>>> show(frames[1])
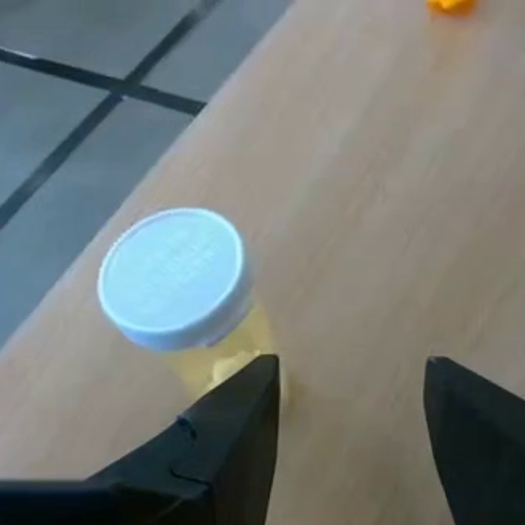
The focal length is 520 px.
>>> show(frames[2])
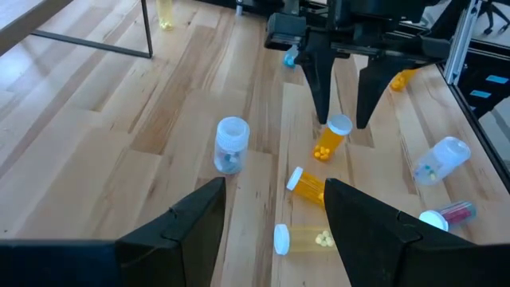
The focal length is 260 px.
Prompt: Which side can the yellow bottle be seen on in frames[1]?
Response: left

